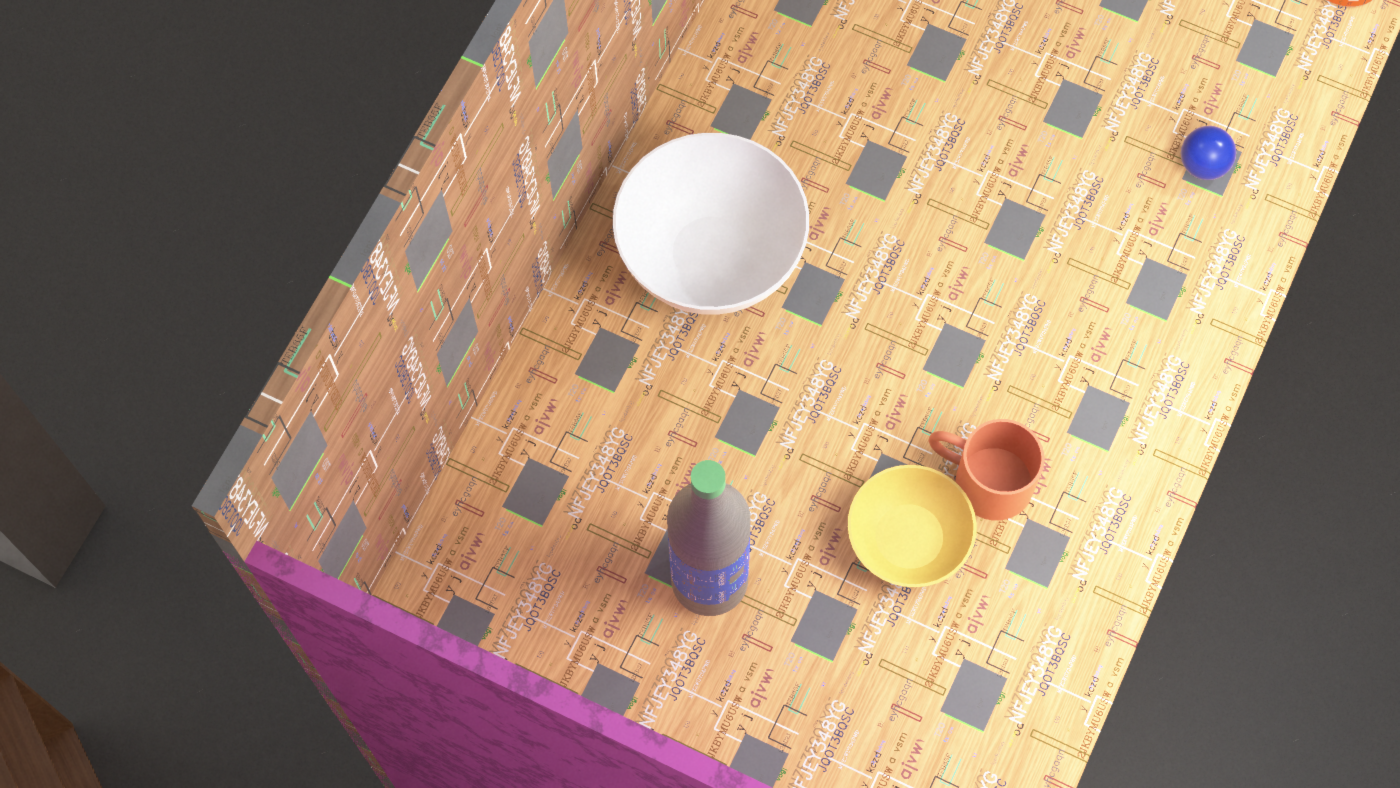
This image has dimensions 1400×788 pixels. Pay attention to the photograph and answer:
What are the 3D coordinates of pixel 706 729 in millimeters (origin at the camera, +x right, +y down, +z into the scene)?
(6, 322, 2123)

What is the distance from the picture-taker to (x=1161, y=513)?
2.199 metres

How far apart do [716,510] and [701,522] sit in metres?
0.025

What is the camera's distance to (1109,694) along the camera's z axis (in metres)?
2.132

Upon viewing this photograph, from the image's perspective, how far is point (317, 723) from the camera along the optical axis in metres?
3.025

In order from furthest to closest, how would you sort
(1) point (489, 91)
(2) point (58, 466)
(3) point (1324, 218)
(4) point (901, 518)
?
(3) point (1324, 218) → (2) point (58, 466) → (4) point (901, 518) → (1) point (489, 91)

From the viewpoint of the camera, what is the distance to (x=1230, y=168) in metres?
2.308

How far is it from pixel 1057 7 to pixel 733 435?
2.007 feet

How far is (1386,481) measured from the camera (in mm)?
3141

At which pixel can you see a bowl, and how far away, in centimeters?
(711, 223), 231.7 centimeters

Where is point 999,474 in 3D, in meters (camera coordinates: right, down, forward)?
(0.299, 0.080, 2.212)

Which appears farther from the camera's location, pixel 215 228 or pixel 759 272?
pixel 215 228

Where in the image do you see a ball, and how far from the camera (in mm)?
(1208,152), 2288 mm

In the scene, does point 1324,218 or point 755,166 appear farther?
point 1324,218

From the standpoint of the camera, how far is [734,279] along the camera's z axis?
2.293 m

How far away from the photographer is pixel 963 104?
7.781 feet

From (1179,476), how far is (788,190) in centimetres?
48.9

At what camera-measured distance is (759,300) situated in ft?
7.270

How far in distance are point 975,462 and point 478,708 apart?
0.604 m
